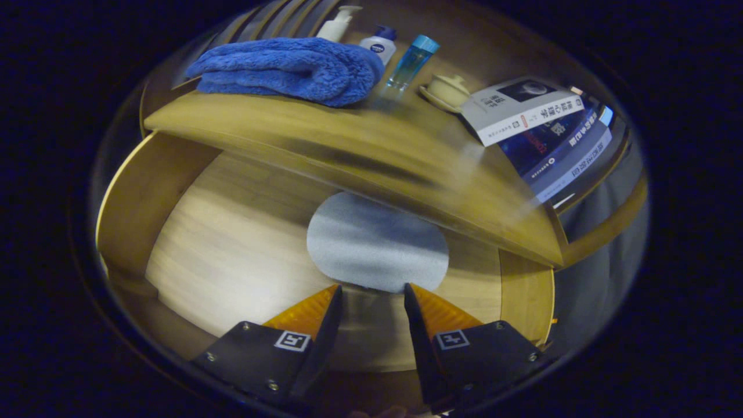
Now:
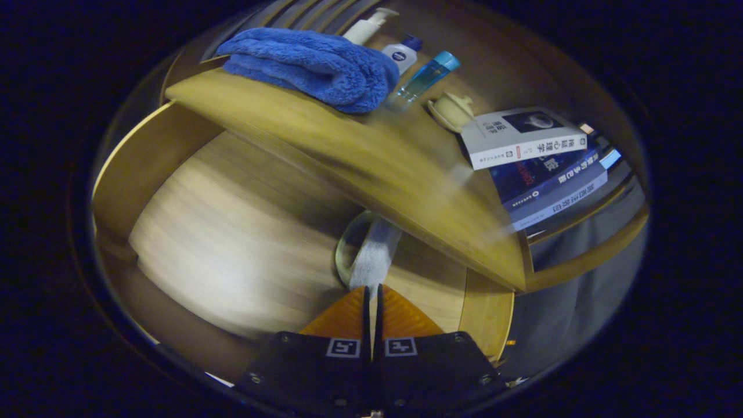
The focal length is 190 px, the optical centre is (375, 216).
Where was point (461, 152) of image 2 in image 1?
[467, 131]
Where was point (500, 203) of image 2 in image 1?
[518, 176]
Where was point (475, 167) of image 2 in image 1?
[485, 144]
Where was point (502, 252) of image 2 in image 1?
[534, 228]
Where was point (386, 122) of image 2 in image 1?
[382, 111]
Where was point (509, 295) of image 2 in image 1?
[548, 272]
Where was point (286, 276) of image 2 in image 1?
[312, 291]
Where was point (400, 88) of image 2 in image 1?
[388, 79]
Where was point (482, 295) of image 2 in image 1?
[520, 277]
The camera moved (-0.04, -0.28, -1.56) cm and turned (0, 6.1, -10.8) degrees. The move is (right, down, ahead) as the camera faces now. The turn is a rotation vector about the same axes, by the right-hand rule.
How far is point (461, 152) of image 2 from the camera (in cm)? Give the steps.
Match in image 1: (467, 131)
Lens distortion: too large to triangulate
Depth ≈ 27.2 cm
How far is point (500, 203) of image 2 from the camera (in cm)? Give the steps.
Match in image 1: (518, 176)
Lens distortion: too large to triangulate
Depth ≈ 28.0 cm
